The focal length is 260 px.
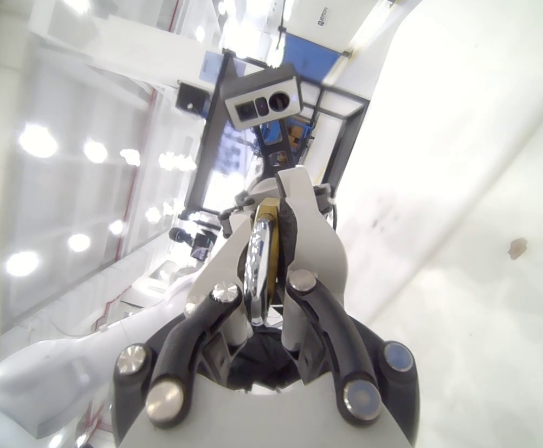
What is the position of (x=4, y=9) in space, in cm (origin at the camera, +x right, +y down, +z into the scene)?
(-288.6, -232.2, 245.0)

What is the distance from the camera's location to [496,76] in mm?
213

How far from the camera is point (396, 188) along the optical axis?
0.326m

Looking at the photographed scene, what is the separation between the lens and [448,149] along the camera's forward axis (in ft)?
0.829

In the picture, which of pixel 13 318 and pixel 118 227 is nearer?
pixel 13 318

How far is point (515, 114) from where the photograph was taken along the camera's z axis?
186 millimetres

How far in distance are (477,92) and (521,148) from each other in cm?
9.3

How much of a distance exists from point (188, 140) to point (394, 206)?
563.7 centimetres

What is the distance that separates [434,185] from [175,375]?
0.279 metres

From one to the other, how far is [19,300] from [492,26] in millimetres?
5376

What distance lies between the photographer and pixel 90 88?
3.667 metres

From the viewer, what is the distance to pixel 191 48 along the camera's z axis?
10.896ft

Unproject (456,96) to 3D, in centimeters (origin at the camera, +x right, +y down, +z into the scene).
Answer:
(19.2, -13.2, 26.2)

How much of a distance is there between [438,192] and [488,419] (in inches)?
7.25

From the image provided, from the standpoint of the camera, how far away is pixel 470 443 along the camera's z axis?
145mm

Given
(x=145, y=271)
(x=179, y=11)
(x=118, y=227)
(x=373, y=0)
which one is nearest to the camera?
(x=373, y=0)

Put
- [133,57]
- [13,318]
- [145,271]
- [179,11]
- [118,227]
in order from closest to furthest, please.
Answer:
[133,57] → [13,318] → [179,11] → [118,227] → [145,271]

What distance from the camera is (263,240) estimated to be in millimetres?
100

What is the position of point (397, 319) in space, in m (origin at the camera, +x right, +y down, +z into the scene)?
(0.121, 0.093, 0.251)

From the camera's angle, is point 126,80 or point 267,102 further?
point 126,80

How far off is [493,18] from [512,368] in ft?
1.008

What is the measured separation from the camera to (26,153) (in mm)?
3115

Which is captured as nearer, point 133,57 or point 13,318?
point 133,57
